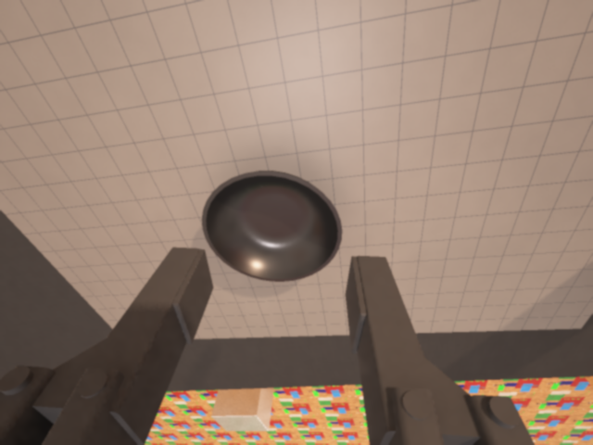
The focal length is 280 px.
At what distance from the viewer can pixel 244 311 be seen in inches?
11.95

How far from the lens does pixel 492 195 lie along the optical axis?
201mm

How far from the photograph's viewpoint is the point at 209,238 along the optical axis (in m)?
0.209

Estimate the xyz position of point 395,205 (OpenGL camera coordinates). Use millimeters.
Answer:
(74, 13, -211)

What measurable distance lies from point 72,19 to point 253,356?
35.6 cm

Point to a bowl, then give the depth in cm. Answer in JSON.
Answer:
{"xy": [271, 226], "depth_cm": 22.6}

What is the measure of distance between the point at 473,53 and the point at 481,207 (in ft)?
0.345

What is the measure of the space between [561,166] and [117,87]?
287 millimetres

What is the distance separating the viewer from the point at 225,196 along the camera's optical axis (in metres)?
0.199

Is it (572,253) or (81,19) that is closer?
(81,19)

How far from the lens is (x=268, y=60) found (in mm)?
160

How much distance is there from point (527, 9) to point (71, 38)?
0.241 m

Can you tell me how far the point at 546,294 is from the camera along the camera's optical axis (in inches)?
10.11

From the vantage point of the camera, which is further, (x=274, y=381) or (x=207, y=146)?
(x=274, y=381)

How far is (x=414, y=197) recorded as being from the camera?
0.206 metres

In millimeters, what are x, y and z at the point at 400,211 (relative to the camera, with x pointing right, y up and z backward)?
(79, 8, -214)

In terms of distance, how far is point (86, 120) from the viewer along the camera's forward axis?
0.616 feet
